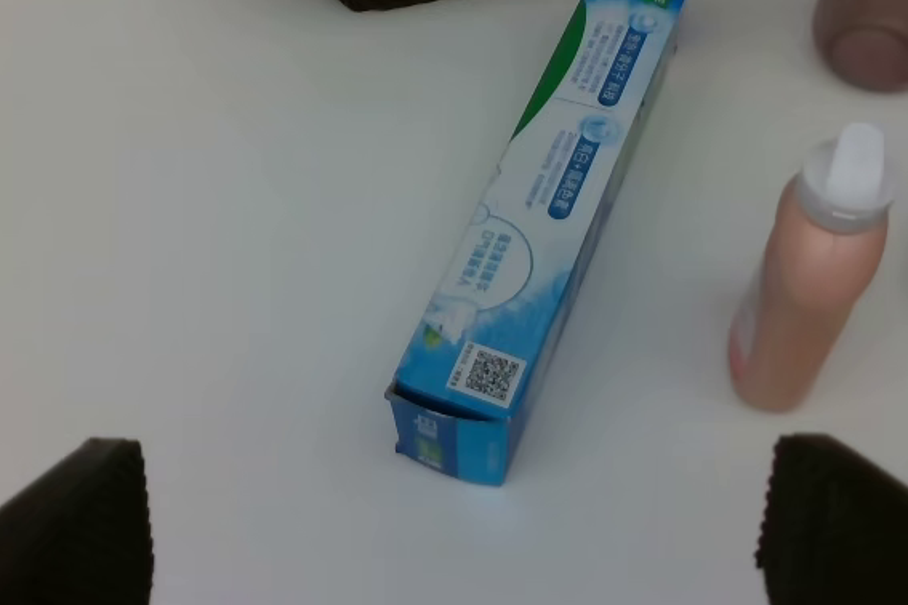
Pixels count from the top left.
the pink pump bottle at <827, 242> left/right from fingers (cm; positive means right): +11.5
the toothpaste box at <463, 389> distance (gripper tips) (cm): 18.8
TCP to the pink pump bottle at <827, 242> along tool axis (cm): 16.4
